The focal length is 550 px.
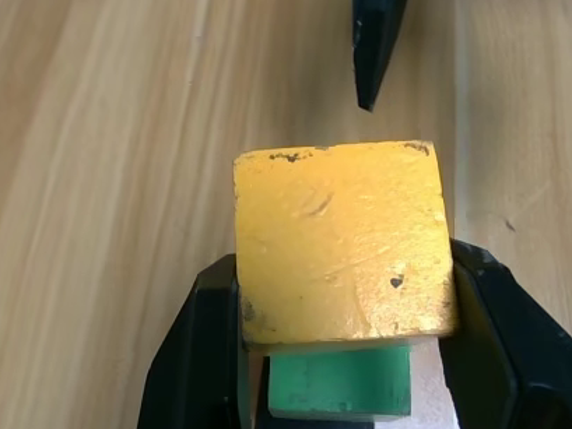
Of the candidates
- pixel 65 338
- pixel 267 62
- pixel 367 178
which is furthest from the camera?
pixel 267 62

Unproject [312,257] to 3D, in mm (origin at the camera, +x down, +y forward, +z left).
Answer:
(9, 110, -5)

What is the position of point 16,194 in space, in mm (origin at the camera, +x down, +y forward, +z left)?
(-9, 262, 130)

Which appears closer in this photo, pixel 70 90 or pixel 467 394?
pixel 467 394

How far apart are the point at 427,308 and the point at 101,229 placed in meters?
0.188

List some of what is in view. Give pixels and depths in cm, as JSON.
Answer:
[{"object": "green block", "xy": [341, 379], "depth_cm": 16.5}, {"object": "yellow block", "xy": [341, 242], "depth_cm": 11.1}]

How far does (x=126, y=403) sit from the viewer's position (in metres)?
0.228

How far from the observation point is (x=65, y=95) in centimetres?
28.4

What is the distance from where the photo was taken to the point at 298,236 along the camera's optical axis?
0.111 metres

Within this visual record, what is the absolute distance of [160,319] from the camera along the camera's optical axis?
242 mm

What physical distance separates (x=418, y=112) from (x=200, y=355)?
8.69 inches

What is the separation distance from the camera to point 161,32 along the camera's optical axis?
30.1 centimetres

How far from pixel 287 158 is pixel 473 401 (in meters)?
0.059

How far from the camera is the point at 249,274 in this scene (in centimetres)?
11.0

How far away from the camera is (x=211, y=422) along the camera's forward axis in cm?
7.9

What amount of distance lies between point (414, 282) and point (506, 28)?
242mm

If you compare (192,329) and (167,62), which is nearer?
(192,329)

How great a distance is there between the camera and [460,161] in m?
0.270
